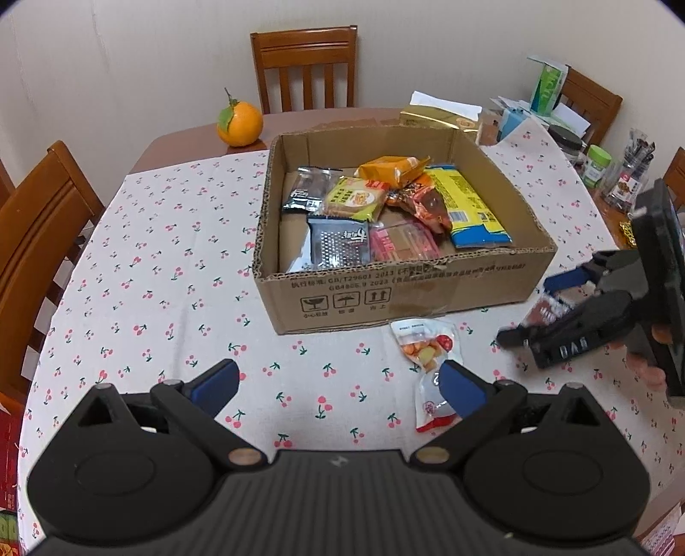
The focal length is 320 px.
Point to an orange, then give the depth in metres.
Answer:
[240,124], 0.452 metres

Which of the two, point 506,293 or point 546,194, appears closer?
point 506,293

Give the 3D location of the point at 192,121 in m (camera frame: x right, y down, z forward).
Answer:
(-0.623, -0.706, 1.116)

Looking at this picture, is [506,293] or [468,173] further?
[468,173]

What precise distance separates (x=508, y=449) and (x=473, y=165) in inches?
15.09

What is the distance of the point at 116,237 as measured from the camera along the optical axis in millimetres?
363

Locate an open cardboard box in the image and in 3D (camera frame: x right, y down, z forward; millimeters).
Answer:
(428,291), at (71, 3, 245)

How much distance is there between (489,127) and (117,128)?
1453 millimetres

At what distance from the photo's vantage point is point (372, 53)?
3.266 feet

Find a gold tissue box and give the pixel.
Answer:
(441, 116)

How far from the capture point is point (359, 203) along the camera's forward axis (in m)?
0.312

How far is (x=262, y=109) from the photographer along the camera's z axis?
3.570 feet

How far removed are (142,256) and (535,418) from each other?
1.329ft

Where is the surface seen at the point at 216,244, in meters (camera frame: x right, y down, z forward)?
(-0.140, -0.049, 0.344)

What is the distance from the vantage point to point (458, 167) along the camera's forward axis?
40.5cm

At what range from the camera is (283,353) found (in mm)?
264

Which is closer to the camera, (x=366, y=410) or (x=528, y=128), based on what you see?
(x=366, y=410)

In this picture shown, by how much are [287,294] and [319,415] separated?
9.6cm

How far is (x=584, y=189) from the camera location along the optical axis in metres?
0.380

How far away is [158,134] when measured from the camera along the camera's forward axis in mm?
1124
